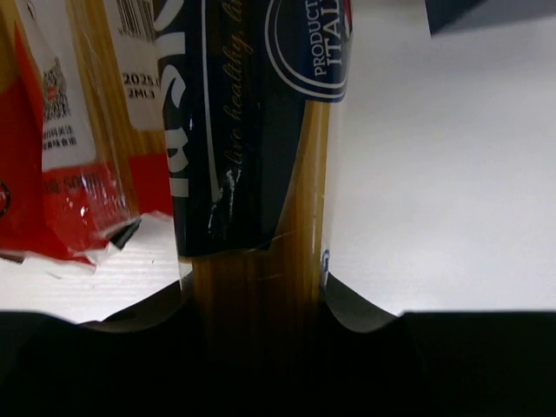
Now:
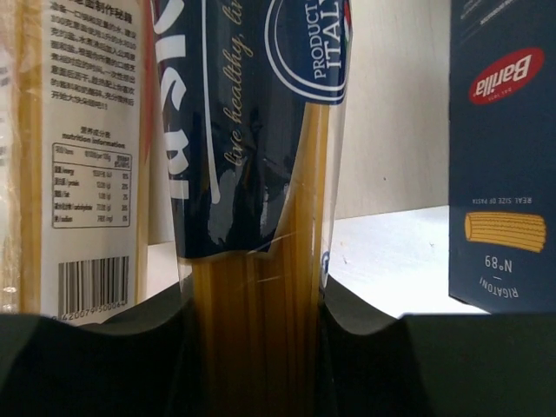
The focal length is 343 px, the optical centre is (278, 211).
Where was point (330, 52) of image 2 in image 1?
moved
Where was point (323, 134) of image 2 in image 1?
moved
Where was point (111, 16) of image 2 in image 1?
out of view
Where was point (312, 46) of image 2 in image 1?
moved
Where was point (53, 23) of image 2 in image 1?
out of view
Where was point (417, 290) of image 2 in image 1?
[404, 91]
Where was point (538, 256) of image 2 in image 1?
out of view
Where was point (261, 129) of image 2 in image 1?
moved
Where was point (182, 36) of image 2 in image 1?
moved
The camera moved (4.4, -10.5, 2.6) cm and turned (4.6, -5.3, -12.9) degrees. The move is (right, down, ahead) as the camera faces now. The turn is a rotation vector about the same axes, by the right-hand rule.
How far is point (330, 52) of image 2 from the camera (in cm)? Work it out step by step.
Match in image 1: it moved, so can't triangulate
Estimated depth ≈ 7.3 cm
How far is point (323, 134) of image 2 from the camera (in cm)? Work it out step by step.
Match in image 1: it moved, so can't triangulate
Estimated depth ≈ 7.7 cm
